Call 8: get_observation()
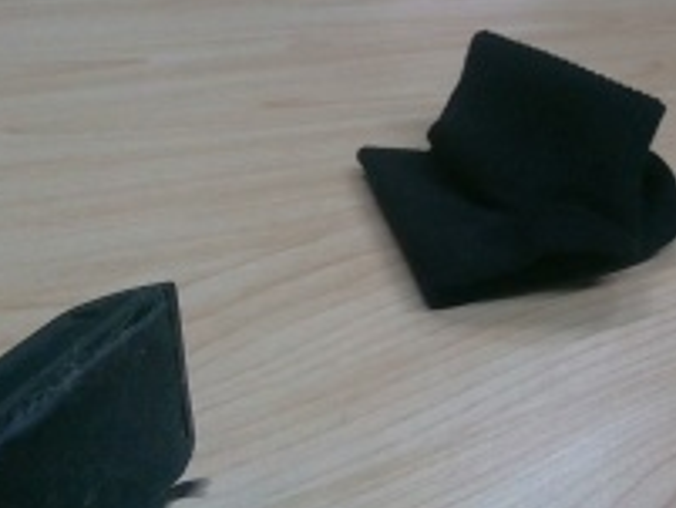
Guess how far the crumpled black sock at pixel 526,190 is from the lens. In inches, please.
9.1 in
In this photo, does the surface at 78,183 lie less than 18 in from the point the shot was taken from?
Yes
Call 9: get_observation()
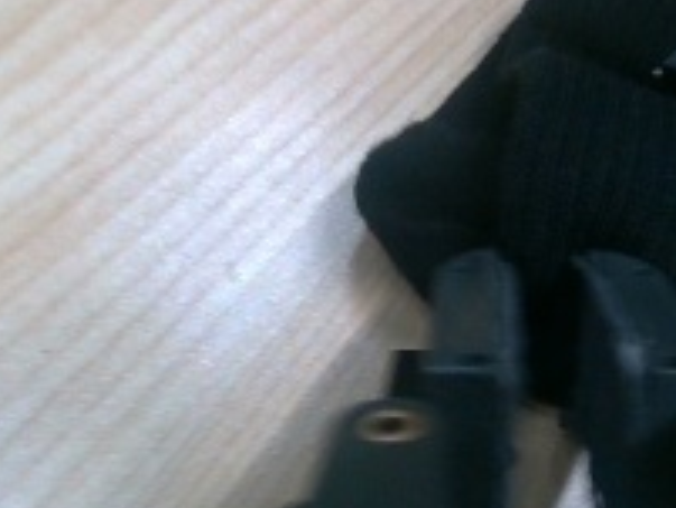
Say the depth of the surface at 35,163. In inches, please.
4.8 in
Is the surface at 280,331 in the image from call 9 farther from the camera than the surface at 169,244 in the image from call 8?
No
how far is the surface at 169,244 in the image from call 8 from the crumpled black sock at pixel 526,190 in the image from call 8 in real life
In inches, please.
4.4 in
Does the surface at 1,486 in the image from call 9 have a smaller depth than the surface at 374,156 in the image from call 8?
Yes
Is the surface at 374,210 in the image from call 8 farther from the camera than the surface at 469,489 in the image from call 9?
Yes
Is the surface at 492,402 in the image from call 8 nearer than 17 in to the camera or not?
Yes
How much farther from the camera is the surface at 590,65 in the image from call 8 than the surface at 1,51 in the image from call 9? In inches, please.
9.0 in
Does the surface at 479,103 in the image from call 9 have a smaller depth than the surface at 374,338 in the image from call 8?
Yes
